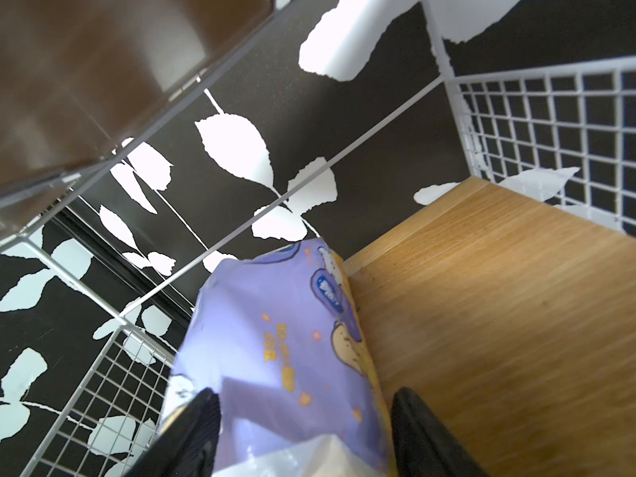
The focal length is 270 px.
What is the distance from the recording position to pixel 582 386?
95mm

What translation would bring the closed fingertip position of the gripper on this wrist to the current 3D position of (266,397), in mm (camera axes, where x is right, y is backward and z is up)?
(-14, -3, -2)

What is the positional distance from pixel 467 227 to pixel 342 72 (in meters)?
0.152

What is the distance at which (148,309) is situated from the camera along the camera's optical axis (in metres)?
0.651

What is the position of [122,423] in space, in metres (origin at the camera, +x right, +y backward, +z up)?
(-0.441, -0.562, -0.387)

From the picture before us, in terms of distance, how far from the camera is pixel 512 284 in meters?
0.134

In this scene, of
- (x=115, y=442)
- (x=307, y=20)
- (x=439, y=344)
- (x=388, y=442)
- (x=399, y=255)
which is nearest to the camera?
(x=388, y=442)

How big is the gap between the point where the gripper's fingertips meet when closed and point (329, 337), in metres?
0.028

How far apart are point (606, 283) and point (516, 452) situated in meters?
0.074

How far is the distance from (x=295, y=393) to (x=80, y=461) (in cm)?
71.7

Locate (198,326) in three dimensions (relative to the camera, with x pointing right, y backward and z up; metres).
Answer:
(-0.058, -0.124, -0.039)

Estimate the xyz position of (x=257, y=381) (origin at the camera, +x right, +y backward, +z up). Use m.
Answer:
(-0.024, -0.101, -0.052)

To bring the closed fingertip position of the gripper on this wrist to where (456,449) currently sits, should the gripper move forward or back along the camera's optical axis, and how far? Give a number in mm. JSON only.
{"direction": "back", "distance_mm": 29}

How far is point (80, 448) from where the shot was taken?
0.502 metres

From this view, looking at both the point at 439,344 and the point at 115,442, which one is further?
the point at 115,442

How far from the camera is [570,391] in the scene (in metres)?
0.096

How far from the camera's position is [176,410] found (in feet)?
0.338

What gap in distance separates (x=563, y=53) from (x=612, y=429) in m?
0.202

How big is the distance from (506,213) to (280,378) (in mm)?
156

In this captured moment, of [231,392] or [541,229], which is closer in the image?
[231,392]

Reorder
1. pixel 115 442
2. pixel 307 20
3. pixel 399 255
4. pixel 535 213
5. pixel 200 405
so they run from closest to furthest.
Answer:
1. pixel 200 405
2. pixel 535 213
3. pixel 399 255
4. pixel 307 20
5. pixel 115 442

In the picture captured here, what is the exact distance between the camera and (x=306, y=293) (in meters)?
0.135

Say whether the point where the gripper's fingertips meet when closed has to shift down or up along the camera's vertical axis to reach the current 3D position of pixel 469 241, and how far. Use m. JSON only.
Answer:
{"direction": "up", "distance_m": 0.051}

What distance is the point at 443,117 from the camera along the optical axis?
0.229 metres

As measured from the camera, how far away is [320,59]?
0.741 ft

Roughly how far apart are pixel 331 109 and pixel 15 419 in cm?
72.5
